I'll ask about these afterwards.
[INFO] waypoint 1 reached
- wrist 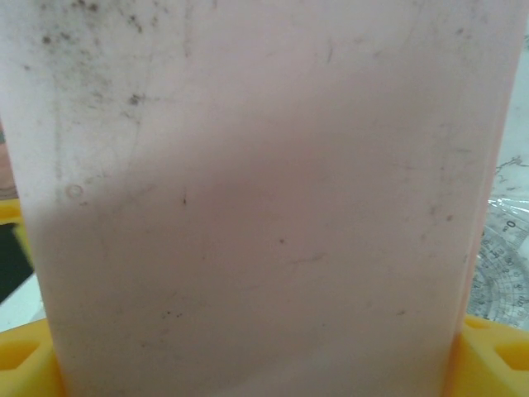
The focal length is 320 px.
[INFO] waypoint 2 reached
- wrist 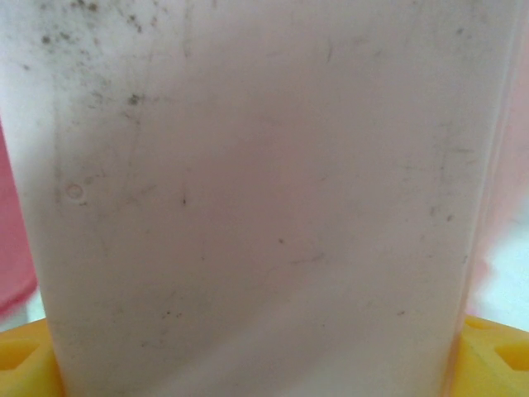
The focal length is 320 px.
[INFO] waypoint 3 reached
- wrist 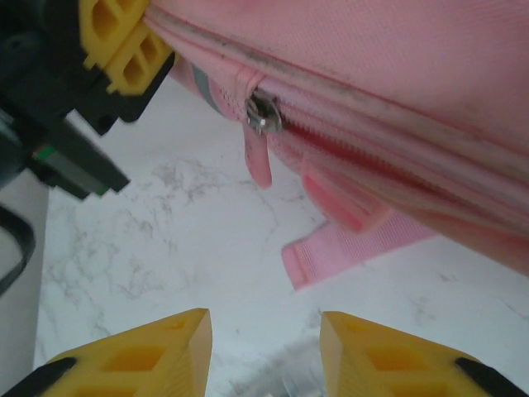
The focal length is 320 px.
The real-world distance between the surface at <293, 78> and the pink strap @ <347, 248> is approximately 12cm.
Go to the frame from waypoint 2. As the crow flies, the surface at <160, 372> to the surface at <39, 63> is 6cm.
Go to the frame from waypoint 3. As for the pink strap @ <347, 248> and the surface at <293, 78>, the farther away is the pink strap @ <347, 248>.
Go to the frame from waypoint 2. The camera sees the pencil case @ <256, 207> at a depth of 6cm.
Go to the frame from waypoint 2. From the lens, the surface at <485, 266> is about 18cm away.
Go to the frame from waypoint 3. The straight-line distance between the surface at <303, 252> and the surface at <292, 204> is 3cm.
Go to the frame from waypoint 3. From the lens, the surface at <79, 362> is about 6cm away.
